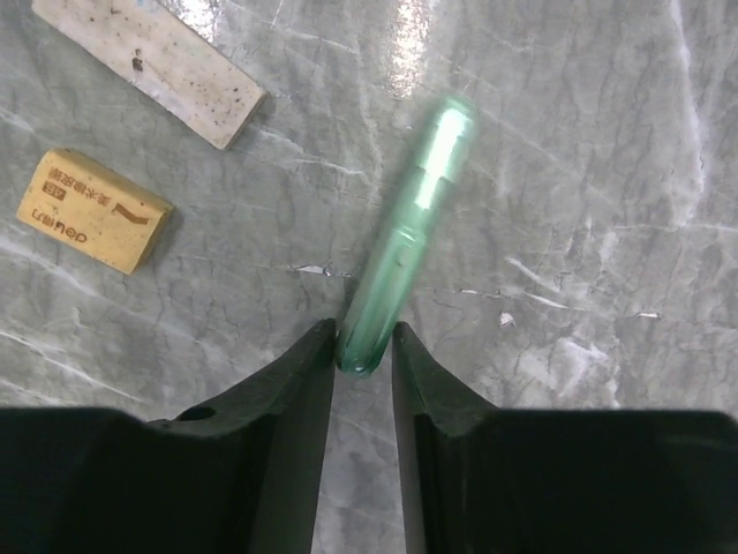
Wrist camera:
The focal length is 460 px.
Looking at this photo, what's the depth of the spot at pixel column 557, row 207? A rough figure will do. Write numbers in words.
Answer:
one hundred fifty millimetres
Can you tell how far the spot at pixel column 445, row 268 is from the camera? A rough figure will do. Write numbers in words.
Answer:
one hundred fifty-three millimetres
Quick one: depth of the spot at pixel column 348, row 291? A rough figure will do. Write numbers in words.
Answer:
one hundred fifty-two millimetres
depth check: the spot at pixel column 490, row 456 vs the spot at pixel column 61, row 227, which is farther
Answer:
the spot at pixel column 61, row 227
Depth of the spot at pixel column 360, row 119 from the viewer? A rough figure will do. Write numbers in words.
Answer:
one hundred thirty-four millimetres
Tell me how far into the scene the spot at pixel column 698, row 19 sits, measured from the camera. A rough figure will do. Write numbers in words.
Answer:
one hundred thirty-five millimetres
